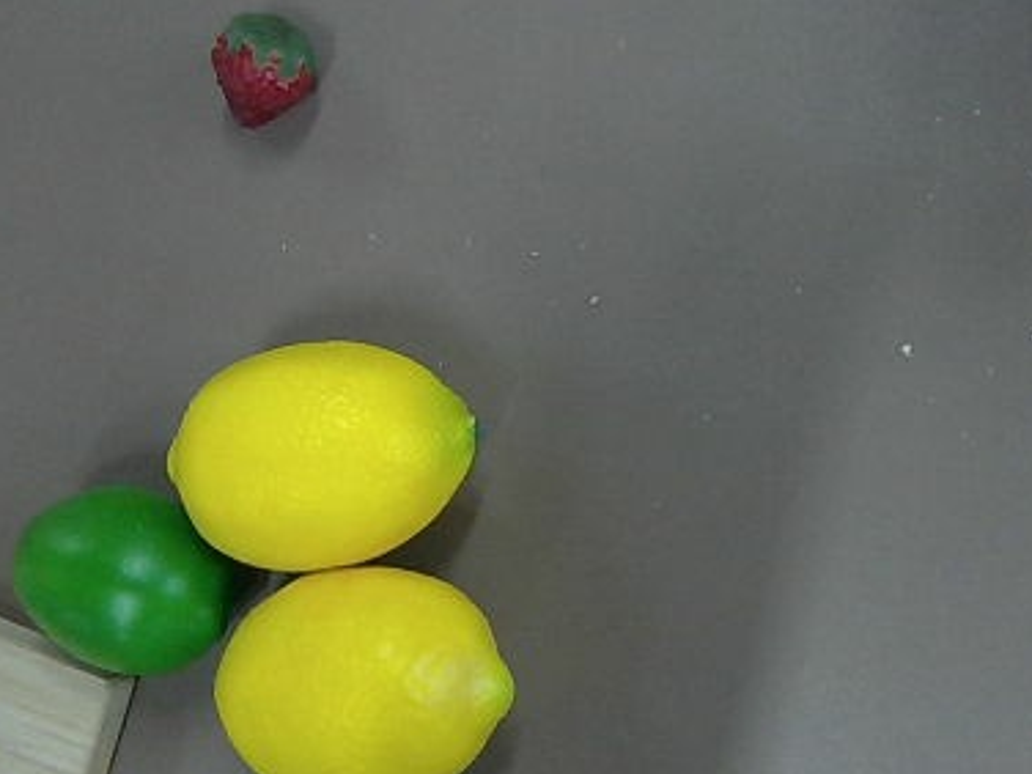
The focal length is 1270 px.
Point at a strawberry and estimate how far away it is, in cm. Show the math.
Location: (264, 67)
Edge pixels: (242, 14), (284, 109)
Size in the image = √((284 - 242)² + (109 - 14)²) = 104 px
Real size ≈ 3.2 cm
Depth = focal length · real size / size in the image = 1270 · 3.2 / 104 = 39.1 cm
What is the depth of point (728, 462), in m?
0.388
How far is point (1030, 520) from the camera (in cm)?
37.1
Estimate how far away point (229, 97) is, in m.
0.407
